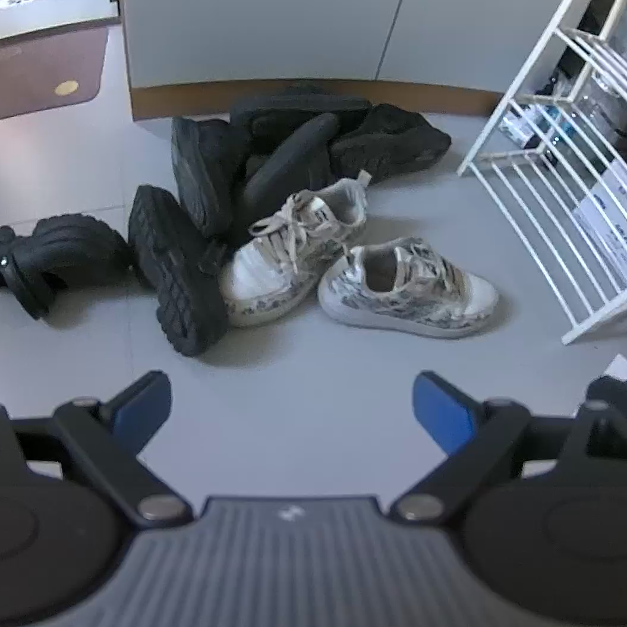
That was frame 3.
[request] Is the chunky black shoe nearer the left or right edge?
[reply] left
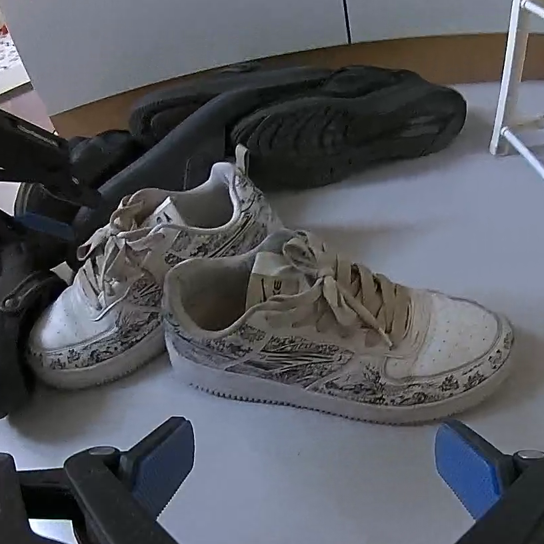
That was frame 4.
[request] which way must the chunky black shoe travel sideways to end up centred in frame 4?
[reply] left
